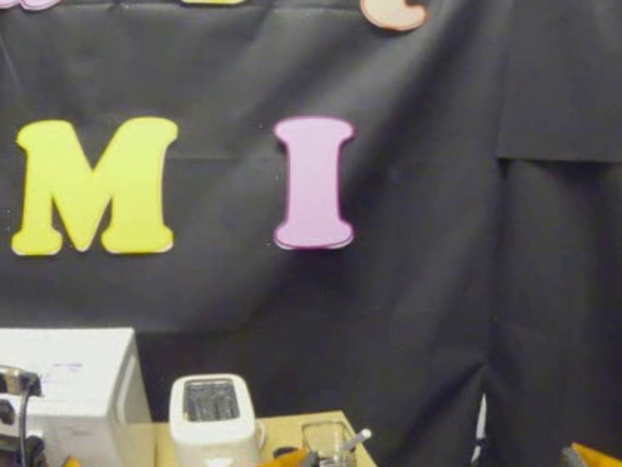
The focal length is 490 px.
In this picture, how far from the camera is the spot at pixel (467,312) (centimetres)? Approx. 112.2 cm.
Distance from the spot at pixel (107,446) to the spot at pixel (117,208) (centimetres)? Approx. 59.2 cm.
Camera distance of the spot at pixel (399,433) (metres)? Approx. 1.123 m.
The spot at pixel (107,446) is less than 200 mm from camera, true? No.
